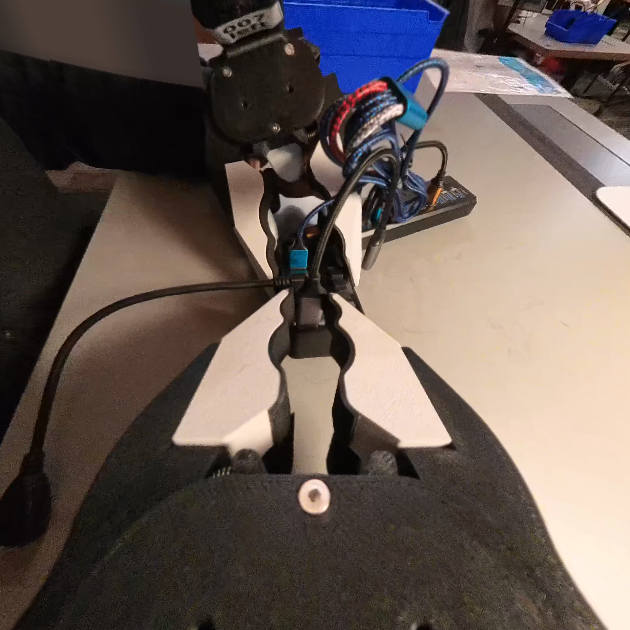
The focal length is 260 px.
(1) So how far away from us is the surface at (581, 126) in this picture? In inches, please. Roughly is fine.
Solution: 18 inches.
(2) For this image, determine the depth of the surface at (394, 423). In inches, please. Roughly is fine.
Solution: 3 inches.
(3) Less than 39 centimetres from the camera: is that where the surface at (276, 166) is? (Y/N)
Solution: Y.
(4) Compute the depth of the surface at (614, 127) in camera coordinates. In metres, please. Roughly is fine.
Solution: 2.65 metres.
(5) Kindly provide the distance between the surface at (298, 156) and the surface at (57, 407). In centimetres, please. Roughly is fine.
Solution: 23 centimetres.
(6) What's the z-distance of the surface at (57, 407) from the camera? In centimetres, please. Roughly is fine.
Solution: 17 centimetres.
